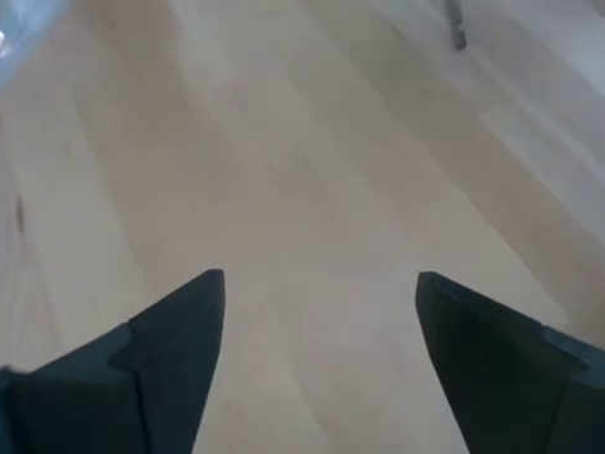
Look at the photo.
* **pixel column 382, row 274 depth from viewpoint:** 22 cm
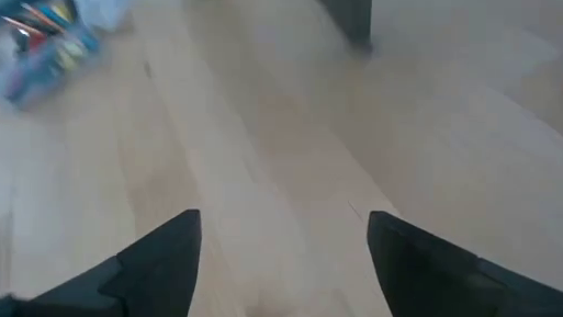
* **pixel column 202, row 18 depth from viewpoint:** 36 cm
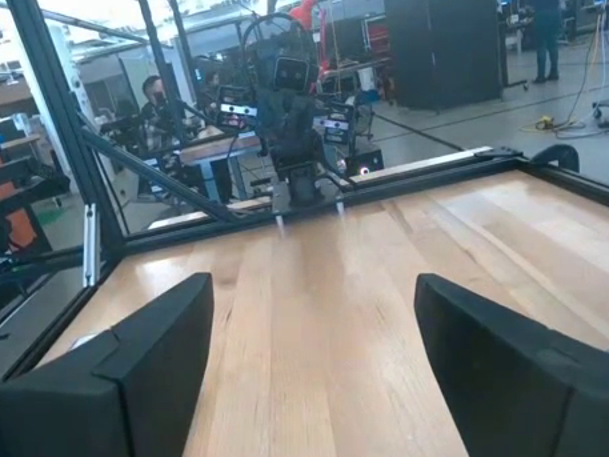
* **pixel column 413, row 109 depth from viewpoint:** 538 cm
